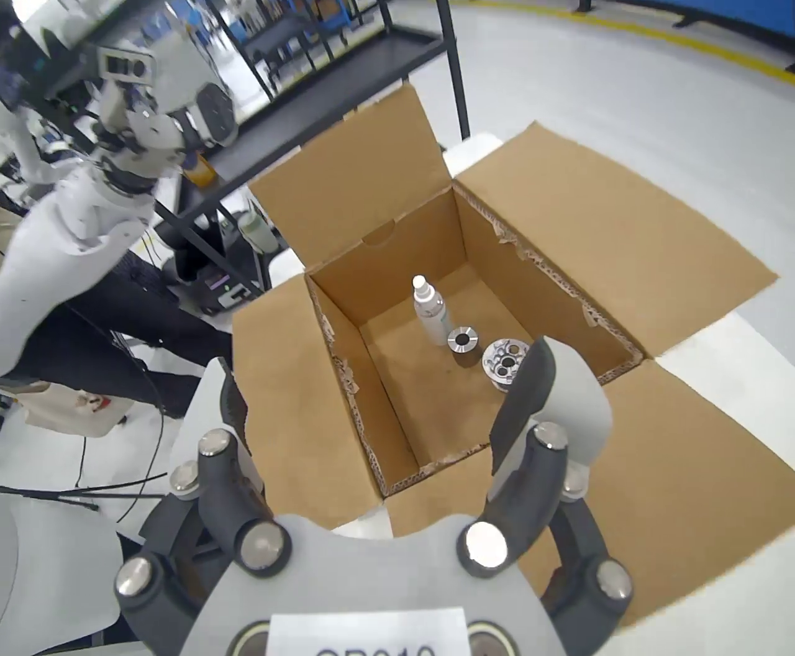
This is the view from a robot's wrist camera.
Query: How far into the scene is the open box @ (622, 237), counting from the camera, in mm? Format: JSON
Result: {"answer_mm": 256}
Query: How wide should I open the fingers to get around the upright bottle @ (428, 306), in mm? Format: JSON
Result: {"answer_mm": 38}
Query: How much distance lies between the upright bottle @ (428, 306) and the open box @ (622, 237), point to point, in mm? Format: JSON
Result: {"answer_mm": 204}
